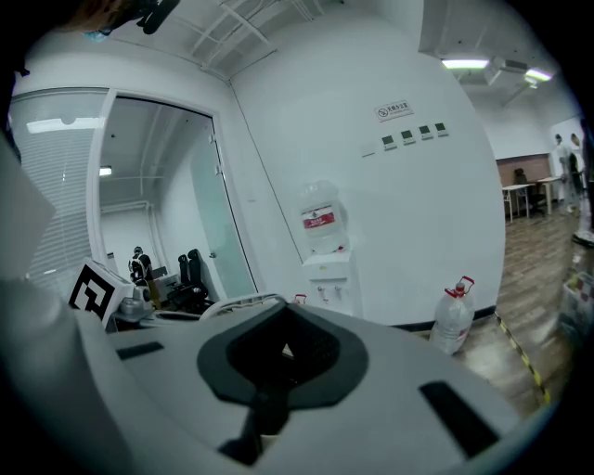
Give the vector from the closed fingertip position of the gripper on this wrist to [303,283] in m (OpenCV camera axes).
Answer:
(0.097, 0.353, 1.082)

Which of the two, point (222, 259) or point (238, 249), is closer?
point (238, 249)

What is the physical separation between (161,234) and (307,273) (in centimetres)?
463.8

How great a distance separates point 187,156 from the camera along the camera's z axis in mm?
1690

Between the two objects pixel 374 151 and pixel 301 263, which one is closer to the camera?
pixel 374 151

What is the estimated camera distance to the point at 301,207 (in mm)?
820

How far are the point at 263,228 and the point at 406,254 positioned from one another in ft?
3.71

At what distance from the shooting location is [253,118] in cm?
105.5

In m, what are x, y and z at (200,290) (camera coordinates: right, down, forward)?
(-1.576, 0.928, 2.081)

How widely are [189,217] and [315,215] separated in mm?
2163

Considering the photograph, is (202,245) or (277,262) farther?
(202,245)

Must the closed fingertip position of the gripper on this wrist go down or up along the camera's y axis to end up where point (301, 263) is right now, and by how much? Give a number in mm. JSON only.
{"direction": "down", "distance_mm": 173}

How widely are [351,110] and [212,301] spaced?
3.22m

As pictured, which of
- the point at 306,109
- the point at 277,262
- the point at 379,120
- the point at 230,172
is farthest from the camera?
the point at 277,262

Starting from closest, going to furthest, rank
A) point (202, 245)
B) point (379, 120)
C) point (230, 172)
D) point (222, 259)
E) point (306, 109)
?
point (379, 120) < point (306, 109) < point (230, 172) < point (222, 259) < point (202, 245)

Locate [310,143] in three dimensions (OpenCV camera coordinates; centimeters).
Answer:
(12.8, -67.5, 89.7)

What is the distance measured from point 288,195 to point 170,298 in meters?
2.80

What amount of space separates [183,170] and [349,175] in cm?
248.4

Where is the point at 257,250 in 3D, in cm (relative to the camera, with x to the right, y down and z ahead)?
(-29.5, 11.8, 115.6)

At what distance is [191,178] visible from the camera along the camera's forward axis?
5.212 feet

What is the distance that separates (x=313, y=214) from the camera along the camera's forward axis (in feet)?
2.54

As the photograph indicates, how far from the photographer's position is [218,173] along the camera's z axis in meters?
1.03

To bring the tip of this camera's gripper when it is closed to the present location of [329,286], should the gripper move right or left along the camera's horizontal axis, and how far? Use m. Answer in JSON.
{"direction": "right", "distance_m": 0.236}

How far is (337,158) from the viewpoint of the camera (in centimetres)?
84.2

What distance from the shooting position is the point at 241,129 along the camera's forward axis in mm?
1131

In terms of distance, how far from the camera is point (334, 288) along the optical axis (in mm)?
813

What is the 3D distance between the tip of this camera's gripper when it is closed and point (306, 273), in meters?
0.76
